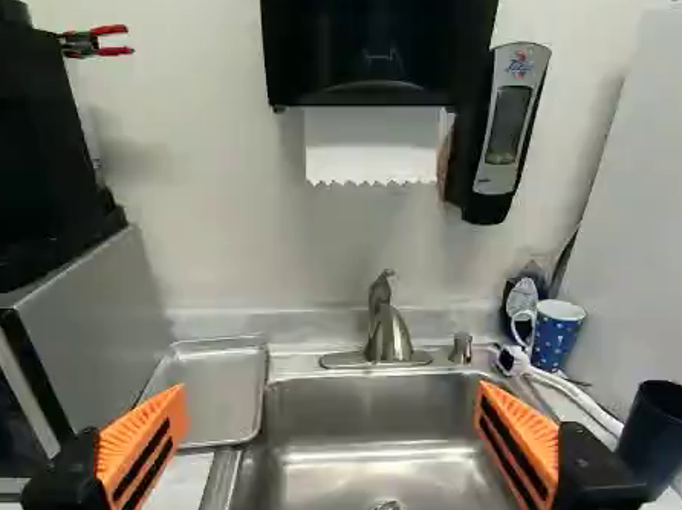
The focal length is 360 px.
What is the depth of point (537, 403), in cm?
71.1
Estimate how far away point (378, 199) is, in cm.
76.9
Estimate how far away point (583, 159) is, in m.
0.740
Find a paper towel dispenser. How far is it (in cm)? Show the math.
Pixel: (379, 14)
Edges: (262, 18), (494, 18)
Size in the image = 494 - 262 = 232 px
True size ≈ 28.7 cm
Depth = focal length × true size / size in the image = 360 × 28.7 / 232 = 44.5 cm
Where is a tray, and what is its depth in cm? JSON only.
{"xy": [219, 370], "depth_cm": 80.4}
